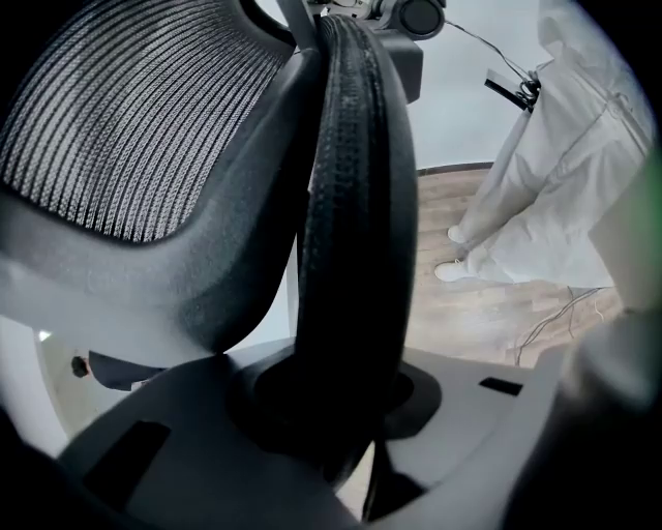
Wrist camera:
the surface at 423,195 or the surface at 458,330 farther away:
surface at 423,195
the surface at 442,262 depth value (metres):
0.80
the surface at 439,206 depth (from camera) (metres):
0.83
